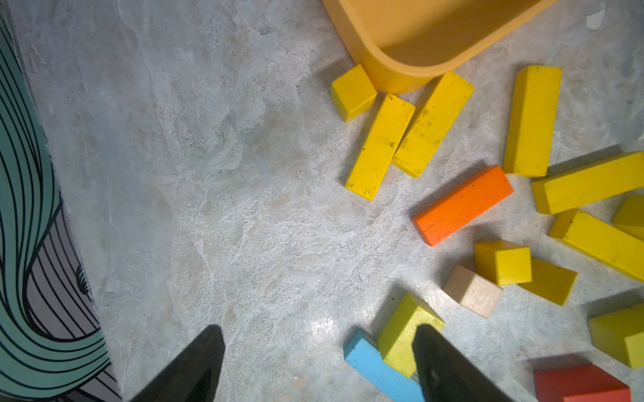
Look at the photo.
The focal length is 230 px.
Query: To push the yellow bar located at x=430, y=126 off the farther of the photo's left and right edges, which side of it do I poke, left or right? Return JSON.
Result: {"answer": "right"}
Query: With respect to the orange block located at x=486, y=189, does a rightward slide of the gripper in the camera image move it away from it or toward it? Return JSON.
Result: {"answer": "toward it"}
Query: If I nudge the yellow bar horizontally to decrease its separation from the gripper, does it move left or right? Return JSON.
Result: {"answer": "left"}
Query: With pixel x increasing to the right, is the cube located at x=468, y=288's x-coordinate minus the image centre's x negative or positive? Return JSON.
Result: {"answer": "positive"}
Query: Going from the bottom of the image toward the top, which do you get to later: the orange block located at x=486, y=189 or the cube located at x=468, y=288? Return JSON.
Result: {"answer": "the orange block"}
